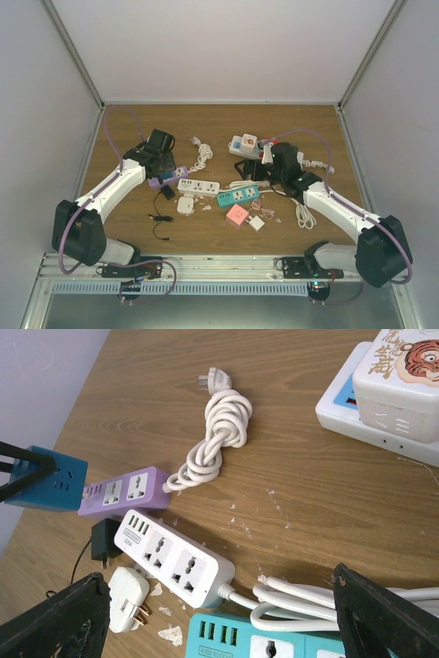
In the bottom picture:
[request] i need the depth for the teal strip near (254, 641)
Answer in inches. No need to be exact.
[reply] 8 inches
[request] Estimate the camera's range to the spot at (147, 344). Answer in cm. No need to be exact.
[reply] 53 centimeters
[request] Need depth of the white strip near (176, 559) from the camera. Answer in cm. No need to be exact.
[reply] 27 centimeters
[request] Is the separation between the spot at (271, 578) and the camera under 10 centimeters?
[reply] no
